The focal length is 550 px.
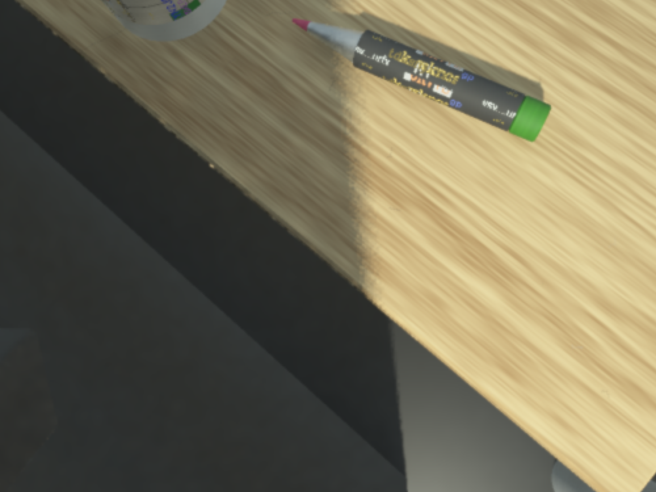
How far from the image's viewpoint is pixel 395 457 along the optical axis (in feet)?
2.693

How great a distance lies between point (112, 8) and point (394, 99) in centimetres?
14.8

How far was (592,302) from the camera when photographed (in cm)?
24.5

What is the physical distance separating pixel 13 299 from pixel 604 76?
37.5 centimetres

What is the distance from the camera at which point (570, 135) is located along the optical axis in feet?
0.857

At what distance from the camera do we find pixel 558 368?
241 millimetres

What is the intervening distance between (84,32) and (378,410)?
0.681 metres

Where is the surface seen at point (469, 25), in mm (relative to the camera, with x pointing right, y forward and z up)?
(72, 279, 112)

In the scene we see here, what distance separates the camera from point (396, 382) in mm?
842

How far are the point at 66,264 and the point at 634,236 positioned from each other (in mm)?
467

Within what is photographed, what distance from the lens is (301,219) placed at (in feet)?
0.888

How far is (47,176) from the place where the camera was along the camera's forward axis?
2.678 ft

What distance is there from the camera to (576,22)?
0.891ft

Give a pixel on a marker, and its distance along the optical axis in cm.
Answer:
[434, 79], 25.7 cm

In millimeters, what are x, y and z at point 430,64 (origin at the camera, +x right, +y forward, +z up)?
(49, 258, 85)
